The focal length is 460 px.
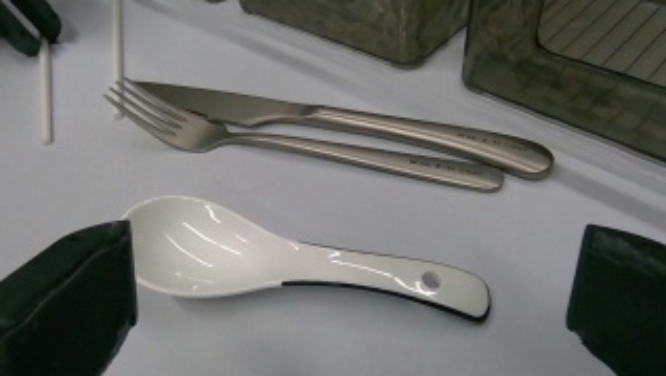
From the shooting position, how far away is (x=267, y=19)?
0.304m

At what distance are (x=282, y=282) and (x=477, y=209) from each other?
8.1cm

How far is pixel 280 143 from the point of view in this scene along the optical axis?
0.216 metres

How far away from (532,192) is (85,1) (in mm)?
378

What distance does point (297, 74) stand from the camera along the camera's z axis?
0.846 feet

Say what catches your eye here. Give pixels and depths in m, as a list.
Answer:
- white ceramic spoon [280,255]: 0.171 m
- steel knife [333,116]: 0.222 m

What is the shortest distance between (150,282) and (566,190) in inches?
6.34

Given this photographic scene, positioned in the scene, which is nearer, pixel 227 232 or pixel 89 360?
pixel 89 360

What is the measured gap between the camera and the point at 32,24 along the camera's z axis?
0.313 meters

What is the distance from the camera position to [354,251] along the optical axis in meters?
0.172

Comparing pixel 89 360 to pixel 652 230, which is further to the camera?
pixel 652 230

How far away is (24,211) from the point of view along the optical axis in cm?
21.2

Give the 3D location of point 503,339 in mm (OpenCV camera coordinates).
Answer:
(53, 47, 145)

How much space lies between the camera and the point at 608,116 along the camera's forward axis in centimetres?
19.2

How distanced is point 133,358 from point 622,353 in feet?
0.473

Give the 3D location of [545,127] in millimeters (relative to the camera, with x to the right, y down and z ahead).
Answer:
(93, -27, 207)

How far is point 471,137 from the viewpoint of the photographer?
202 mm
